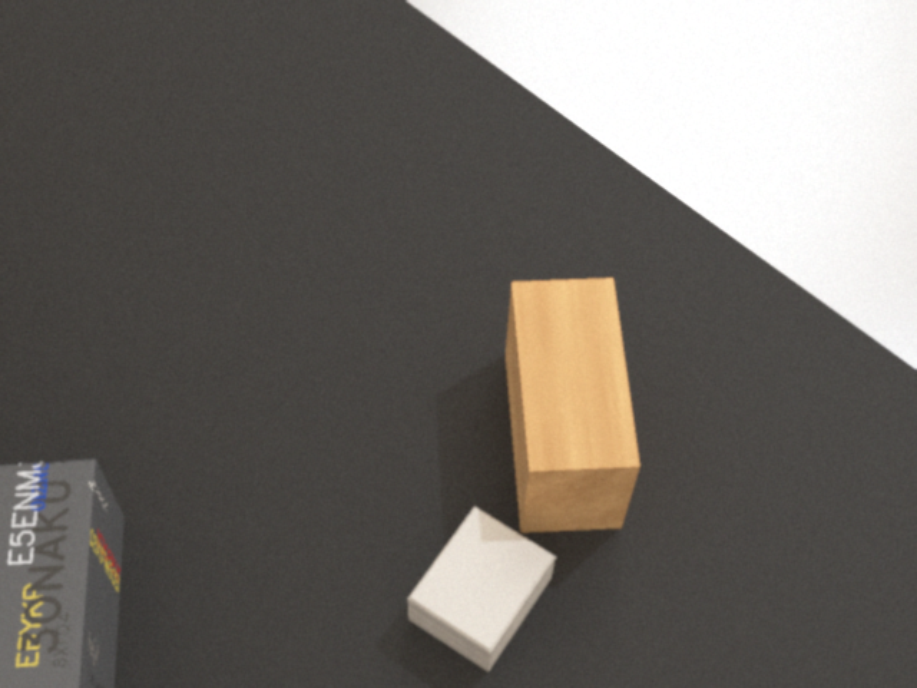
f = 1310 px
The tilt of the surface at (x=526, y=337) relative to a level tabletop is 0°.
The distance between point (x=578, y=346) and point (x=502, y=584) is 5 cm.
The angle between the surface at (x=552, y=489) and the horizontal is 90°.
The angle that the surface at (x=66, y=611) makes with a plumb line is 90°.
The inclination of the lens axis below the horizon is 59°.
